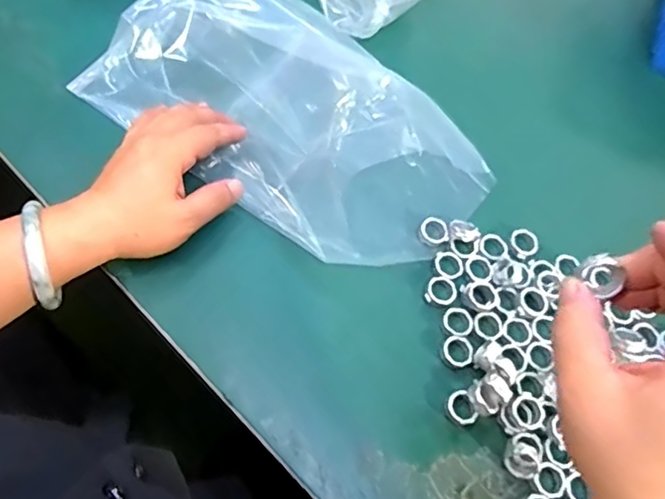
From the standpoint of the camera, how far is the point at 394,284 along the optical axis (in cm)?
41.0

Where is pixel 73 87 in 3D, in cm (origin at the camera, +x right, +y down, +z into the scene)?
(-19.9, -12.4, 41.3)

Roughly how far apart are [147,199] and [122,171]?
0.082 ft

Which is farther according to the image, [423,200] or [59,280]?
[423,200]

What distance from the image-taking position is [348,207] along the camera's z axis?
42.8 centimetres

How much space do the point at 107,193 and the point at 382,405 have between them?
8.66 inches

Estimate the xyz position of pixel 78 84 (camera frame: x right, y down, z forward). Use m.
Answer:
(-0.195, -0.128, 0.416)

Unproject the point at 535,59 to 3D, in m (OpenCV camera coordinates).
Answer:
(0.176, -0.168, 0.533)

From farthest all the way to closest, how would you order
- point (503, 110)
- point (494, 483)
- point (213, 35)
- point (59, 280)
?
point (503, 110), point (213, 35), point (494, 483), point (59, 280)

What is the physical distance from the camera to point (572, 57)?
0.542 meters

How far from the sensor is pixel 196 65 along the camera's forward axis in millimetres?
423

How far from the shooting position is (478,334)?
1.337 ft

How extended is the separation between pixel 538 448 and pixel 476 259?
129 millimetres

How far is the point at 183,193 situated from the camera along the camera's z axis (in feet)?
1.196

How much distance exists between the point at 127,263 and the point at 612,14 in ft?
1.649

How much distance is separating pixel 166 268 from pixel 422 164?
217mm

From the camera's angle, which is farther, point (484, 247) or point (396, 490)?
point (484, 247)

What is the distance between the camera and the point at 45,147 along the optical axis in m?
0.410

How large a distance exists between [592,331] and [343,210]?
7.88 inches

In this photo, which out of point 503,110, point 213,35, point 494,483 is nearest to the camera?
point 494,483

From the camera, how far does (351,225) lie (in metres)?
0.422

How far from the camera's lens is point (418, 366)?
1.294 ft
